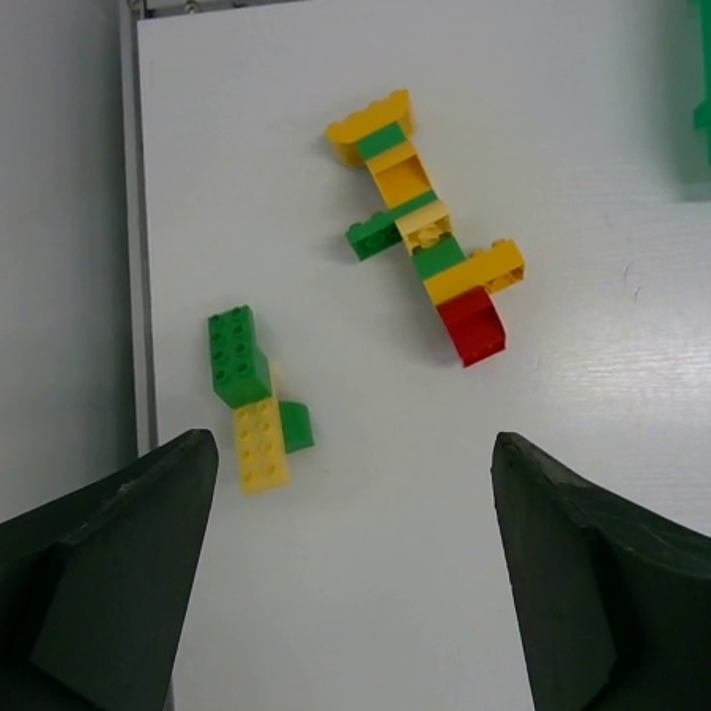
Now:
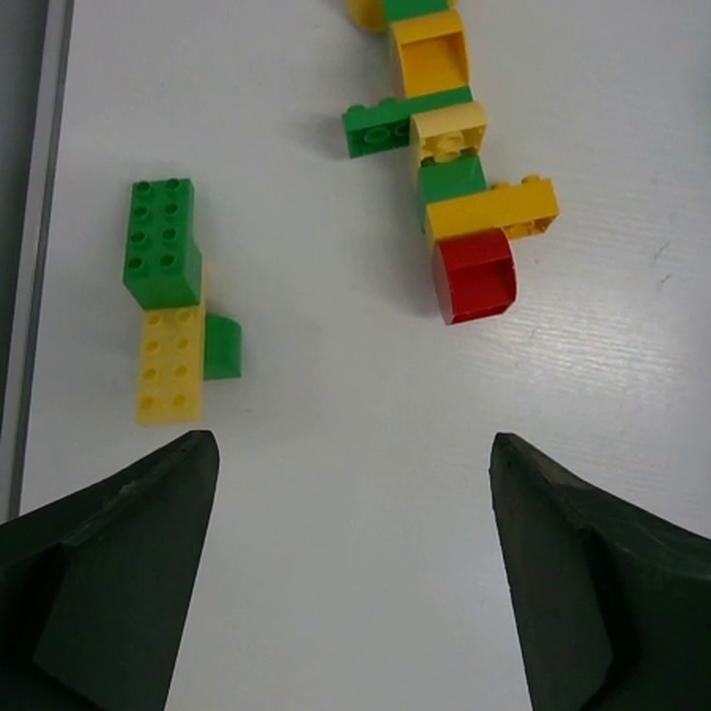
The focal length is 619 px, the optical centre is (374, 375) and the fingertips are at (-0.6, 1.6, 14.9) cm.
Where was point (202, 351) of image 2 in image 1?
[281, 430]
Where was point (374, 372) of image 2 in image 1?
[417, 419]
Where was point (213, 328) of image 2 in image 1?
[286, 411]
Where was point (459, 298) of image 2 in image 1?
[462, 345]
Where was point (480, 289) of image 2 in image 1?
[477, 334]
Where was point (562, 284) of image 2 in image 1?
[553, 315]
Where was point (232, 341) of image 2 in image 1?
[302, 418]
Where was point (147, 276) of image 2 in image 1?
[230, 383]
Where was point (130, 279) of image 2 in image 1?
[218, 388]
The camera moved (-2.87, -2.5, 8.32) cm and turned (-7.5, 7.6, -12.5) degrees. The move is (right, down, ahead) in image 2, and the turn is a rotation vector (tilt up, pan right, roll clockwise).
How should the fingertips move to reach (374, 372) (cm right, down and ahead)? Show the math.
In image 1: (417, 419)
Lens distortion: small
Without the rotation = (417, 419) rotated by (7.5, -7.6, 12.5) degrees = (334, 338)
Shift in x = 334 - 374 = -40 px
Pixels from centre = 334 - 374 = -40 px
Depth = (focal length × move right - pixels from centre × move ahead) / shift = (619 × (-2.87) - (-40) × 8.32) / (-40) = (-1776.53 - (-332.8)) / (-40) = -1443.73 / (-40) = 36.1 cm
Right of the camera = (x - centre x) × depth / focal length = (374 - 374) × 36.1 / 619 = 0.0 cm
Down from the camera = (y - centre y) × depth / focal length = (372 - 375) × 36.1 / 619 = -0.2 cm
Offset = (right, down, depth) - fingertips = (0.0, -0.2, 36.1) - (-0.6, 1.6, 14.9) = (0.6, -1.8, 21.2) cm
Between the fingers? no
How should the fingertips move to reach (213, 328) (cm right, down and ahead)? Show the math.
In image 1: (286, 411)
Lens distortion: small
Without the rotation = (286, 411) rotated by (7.5, -7.6, 12.5) degrees = (203, 301)
Shift in y = 301 - 328 = -27 px
Pixels from centre = 301 - 375 = -74 px
Depth = (focal length × move down - pixels from centre × move ahead) / shift = (619 × (-2.5) - (-74) × 8.32) / (-27) = (-1547.5 - (-615.68)) / (-27) = -931.82 / (-27) = 34.5 cm
Right of the camera = (x - centre x) × depth / focal length = (213 - 374) × 34.5 / 619 = -9.0 cm
Down from the camera = (y - centre y) × depth / focal length = (328 - 375) × 34.5 / 619 = -2.6 cm
Offset = (right, down, depth) - fingertips = (-9.0, -2.6, 34.5) - (-0.6, 1.6, 14.9) = (-8.4, -4.2, 19.6) cm
Between the fingers? no
